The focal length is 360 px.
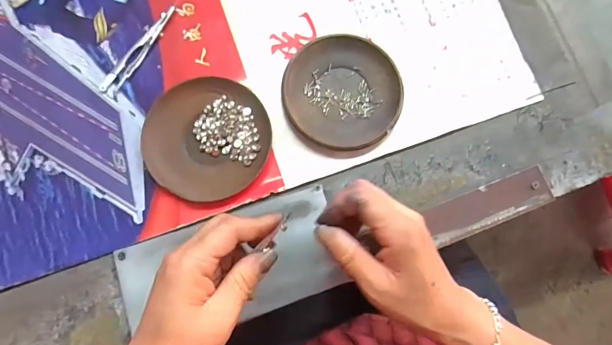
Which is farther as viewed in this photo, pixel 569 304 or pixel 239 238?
pixel 569 304

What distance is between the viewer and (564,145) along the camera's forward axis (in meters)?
0.363

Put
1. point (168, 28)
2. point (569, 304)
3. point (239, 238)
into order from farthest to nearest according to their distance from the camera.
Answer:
point (569, 304) > point (168, 28) > point (239, 238)

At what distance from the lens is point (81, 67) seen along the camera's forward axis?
0.352 m

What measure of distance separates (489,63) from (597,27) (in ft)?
0.423

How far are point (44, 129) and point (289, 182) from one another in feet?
0.782

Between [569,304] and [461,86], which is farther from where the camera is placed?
[569,304]

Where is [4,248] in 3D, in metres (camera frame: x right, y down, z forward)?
(-0.271, 0.068, 0.323)

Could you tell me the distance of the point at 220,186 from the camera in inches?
12.91

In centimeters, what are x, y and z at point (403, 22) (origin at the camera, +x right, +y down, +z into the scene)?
(10.2, -15.8, 37.7)

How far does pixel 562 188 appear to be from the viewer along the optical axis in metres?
0.351

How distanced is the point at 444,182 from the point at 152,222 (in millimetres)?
280

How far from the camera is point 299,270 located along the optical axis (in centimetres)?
32.1

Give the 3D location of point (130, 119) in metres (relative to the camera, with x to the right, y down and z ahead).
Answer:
(-0.169, -0.051, 0.346)

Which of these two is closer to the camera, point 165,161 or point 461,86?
point 165,161

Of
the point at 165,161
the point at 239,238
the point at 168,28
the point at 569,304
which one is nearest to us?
the point at 239,238

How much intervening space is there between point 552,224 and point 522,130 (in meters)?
0.847

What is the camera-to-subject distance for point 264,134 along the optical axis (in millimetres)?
336

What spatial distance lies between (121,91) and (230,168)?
132mm

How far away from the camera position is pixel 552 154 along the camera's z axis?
361 mm

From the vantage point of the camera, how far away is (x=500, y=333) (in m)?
0.258

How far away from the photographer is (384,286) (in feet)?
0.796

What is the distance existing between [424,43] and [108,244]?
367 mm
